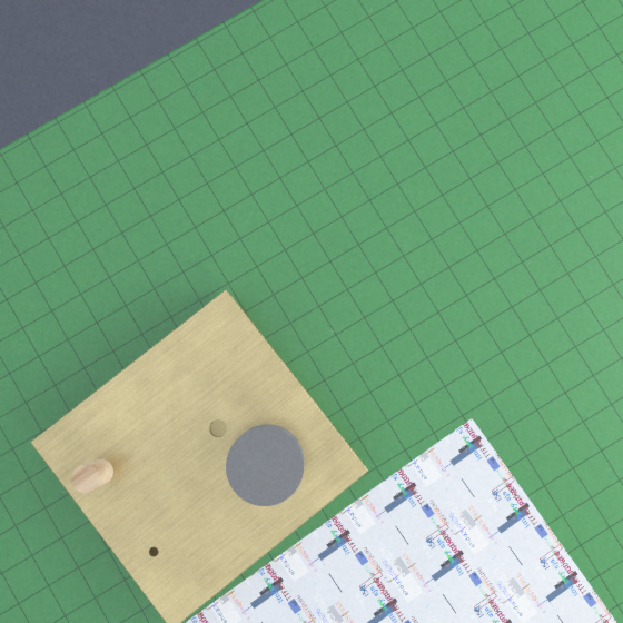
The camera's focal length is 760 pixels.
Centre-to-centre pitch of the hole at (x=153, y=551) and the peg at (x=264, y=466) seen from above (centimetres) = 9.3
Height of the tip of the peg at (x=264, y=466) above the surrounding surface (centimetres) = 3.0
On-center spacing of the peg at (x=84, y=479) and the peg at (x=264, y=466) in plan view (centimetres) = 10.8
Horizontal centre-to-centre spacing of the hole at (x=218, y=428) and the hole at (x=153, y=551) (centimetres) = 8.8
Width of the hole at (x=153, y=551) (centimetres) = 0.6
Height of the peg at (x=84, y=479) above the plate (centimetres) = 3.5
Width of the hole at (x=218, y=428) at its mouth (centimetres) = 1.2
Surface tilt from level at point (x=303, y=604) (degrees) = 0
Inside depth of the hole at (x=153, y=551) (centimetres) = 1.2
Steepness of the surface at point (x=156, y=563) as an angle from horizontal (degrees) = 0
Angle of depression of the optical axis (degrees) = 85
